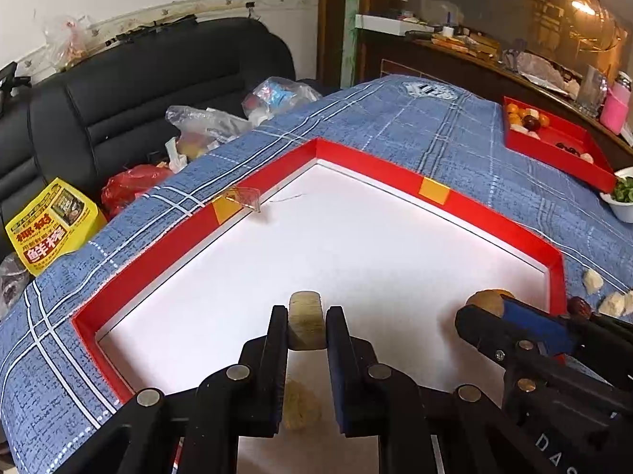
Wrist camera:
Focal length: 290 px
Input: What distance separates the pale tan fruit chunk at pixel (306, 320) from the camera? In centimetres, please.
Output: 11.2
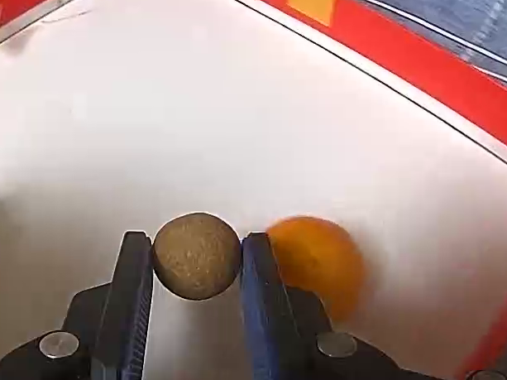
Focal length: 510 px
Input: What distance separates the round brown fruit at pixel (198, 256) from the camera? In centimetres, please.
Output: 11.0
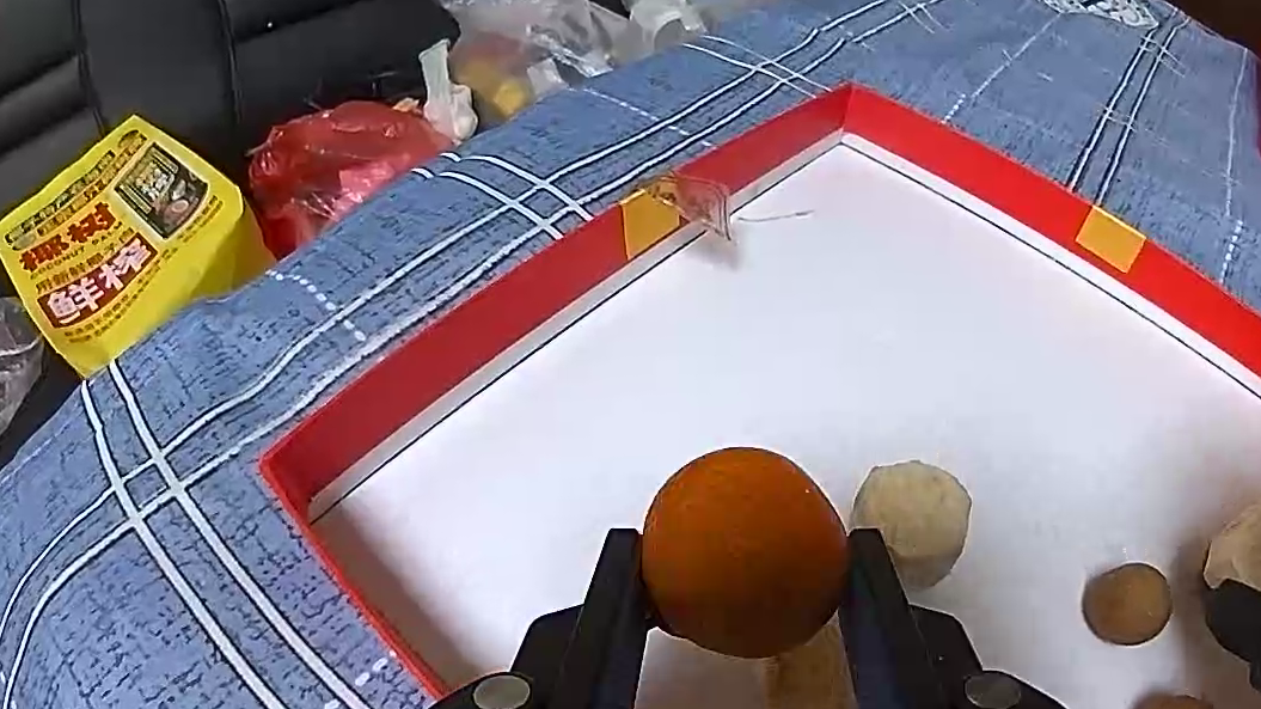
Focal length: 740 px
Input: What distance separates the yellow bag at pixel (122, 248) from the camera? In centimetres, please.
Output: 50.3
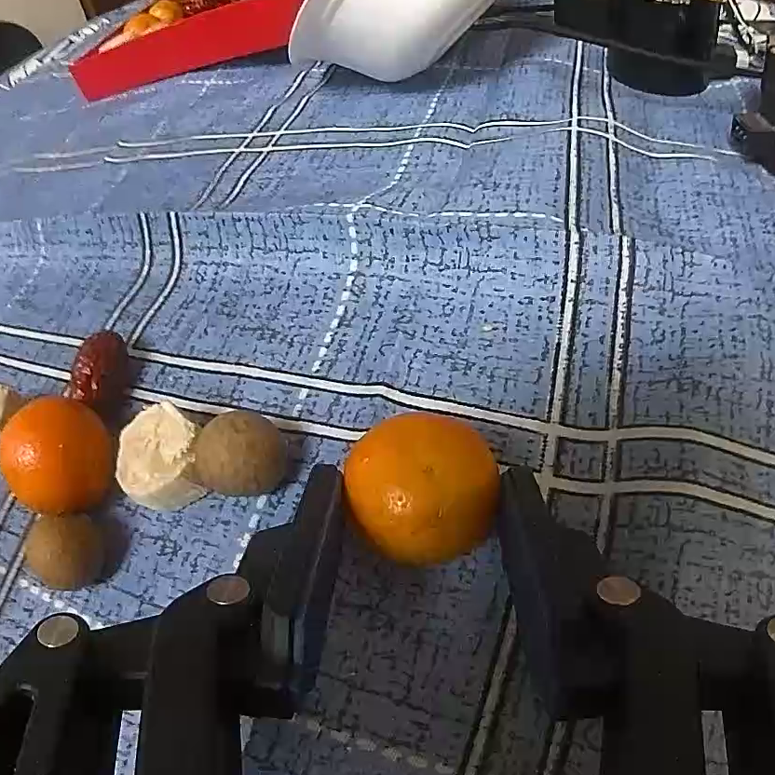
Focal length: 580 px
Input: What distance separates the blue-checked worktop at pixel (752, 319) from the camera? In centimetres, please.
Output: 14.9
